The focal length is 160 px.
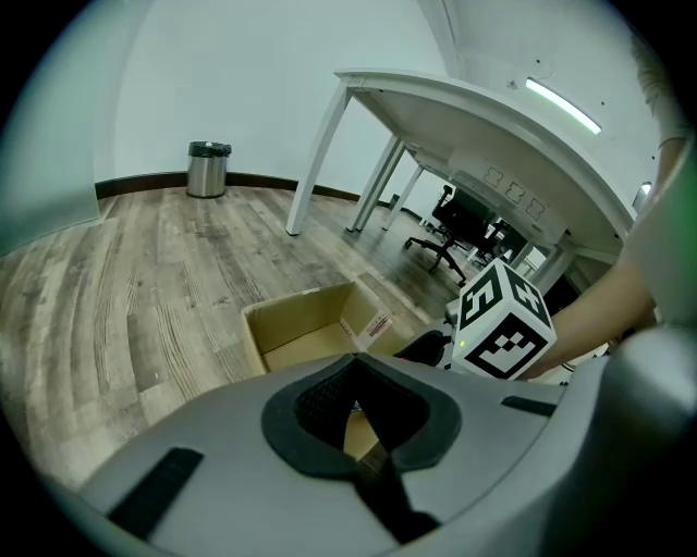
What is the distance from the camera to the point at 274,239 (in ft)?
2.287

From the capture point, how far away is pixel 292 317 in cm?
33.9

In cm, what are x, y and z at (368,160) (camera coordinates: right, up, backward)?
(19.4, 136.4, -170.4)

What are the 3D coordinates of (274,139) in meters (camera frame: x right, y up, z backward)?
(-0.562, 0.995, -0.932)

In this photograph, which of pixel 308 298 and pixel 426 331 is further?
pixel 308 298

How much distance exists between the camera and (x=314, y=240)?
0.838 metres

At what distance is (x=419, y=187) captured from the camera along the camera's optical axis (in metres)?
3.005

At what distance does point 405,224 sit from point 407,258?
1286 mm

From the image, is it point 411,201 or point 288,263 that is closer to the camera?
point 288,263

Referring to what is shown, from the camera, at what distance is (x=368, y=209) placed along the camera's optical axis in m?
1.135

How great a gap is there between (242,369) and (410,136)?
1157mm

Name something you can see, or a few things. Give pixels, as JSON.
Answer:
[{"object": "metal bin", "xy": [208, 169]}, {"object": "white table", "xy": [468, 113]}]

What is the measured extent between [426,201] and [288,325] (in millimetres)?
3783

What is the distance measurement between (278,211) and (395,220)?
5.767 ft

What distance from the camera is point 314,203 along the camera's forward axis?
4.262 ft

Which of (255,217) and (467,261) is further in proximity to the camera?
(467,261)

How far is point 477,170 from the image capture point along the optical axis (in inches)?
19.19

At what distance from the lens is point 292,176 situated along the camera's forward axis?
4.125 feet
